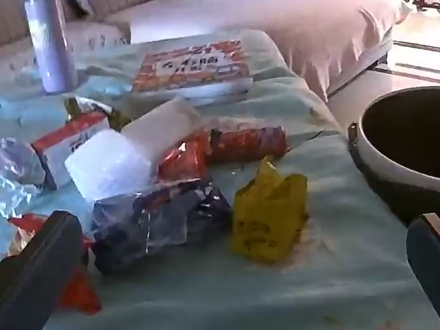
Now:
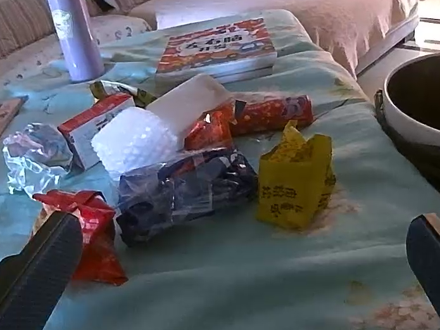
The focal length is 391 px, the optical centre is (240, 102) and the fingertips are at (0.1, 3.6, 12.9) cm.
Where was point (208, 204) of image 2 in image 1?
[183, 236]
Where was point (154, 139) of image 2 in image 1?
[128, 166]
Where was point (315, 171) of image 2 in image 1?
[290, 209]
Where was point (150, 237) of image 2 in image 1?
[125, 267]
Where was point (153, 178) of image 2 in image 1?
[128, 208]
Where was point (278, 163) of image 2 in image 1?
[254, 200]
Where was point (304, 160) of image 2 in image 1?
[279, 198]
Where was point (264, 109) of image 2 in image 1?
[239, 139]
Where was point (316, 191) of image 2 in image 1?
[291, 228]
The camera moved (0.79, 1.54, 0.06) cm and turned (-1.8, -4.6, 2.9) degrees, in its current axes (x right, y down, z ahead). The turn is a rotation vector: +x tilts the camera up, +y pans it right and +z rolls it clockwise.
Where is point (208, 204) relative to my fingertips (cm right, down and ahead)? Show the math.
In image 1: (183, 236)
Lens distortion: too large to triangulate
Depth by eye ≈ 25.1 cm
Right of the camera ≈ -2.1 cm
Down from the camera ≈ 6.7 cm
From the fingertips = (right, down, depth) - fingertips = (-2.1, 6.7, 25.1) - (0.1, 3.6, 12.9) = (-2.2, 3.1, 12.2) cm
Between the fingers? no
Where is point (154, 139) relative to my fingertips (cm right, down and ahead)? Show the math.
In image 1: (128, 166)
Lens distortion: too large to triangulate
Depth by eye ≈ 31.7 cm
Right of the camera ≈ -7.2 cm
Down from the camera ≈ 3.1 cm
From the fingertips = (right, down, depth) - fingertips = (-7.2, 3.1, 31.7) - (0.1, 3.6, 12.9) = (-7.3, -0.5, 18.8) cm
Between the fingers? no
